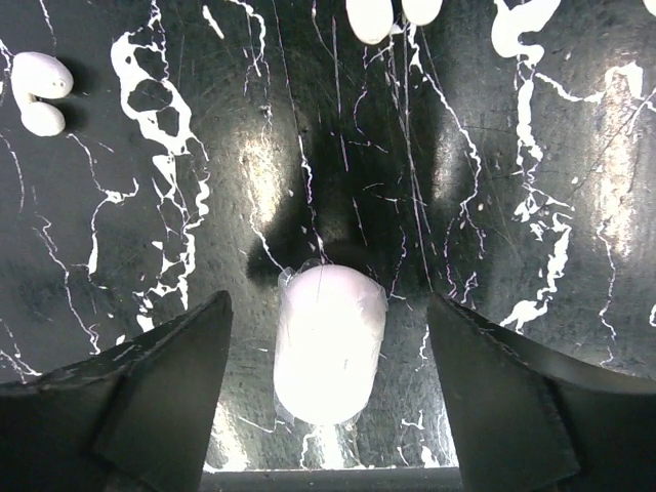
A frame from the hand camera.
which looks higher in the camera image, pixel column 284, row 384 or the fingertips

The fingertips

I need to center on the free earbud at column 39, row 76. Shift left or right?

Left

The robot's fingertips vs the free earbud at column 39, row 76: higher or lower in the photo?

Lower

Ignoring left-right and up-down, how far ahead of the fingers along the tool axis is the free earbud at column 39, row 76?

About 5.3 cm

